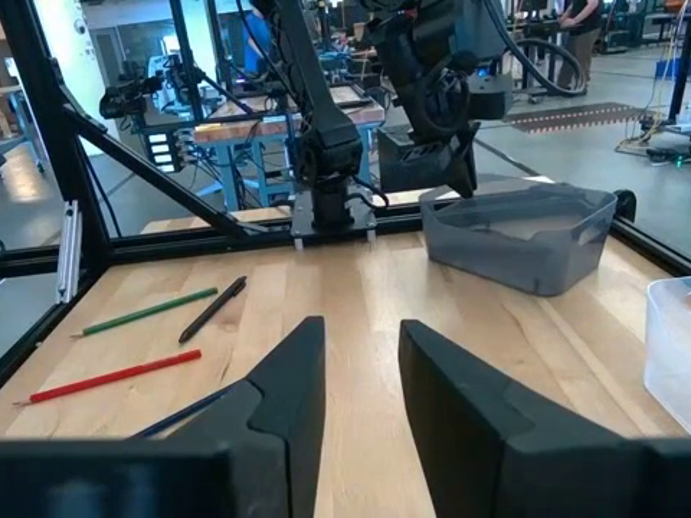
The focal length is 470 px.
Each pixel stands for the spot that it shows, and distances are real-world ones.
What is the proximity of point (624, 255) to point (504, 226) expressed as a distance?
0.152 m

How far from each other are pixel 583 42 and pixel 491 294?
17.667 ft

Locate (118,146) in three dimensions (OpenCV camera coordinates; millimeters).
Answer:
(-315, -157, 630)

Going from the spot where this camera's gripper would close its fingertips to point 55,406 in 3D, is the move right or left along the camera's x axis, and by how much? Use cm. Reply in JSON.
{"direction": "left", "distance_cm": 27.1}

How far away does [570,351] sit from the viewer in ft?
1.383

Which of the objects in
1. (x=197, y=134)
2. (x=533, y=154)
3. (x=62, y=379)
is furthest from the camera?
(x=533, y=154)

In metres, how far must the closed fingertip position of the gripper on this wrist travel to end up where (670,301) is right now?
0.343

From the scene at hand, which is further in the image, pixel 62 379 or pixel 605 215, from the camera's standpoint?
pixel 605 215

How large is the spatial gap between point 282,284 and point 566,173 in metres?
3.330

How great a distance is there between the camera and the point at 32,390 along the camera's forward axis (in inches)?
17.24

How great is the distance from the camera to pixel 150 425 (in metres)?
0.382

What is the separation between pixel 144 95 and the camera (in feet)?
6.498

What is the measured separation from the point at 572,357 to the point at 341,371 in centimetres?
20.2

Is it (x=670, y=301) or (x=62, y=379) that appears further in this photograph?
(x=62, y=379)

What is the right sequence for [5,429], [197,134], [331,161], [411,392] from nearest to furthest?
[411,392] < [5,429] < [331,161] < [197,134]

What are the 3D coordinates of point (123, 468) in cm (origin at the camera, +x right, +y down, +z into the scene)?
(-1.6, 1.5, 3.4)

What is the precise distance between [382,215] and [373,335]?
0.295 metres

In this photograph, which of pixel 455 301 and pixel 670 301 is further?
pixel 455 301

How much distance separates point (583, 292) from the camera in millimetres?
502

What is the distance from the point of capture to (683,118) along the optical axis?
11.993ft

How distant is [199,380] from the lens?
429mm

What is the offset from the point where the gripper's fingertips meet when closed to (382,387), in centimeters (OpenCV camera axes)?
(2.5, 9.3, 29.1)

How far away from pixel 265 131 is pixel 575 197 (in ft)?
4.648

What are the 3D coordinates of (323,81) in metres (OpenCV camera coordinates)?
(-0.031, -0.240, 0.625)

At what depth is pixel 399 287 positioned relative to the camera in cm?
55.2

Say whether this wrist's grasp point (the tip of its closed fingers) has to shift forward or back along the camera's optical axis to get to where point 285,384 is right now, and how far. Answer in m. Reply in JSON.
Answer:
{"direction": "back", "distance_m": 0.039}

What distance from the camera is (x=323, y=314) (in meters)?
0.515
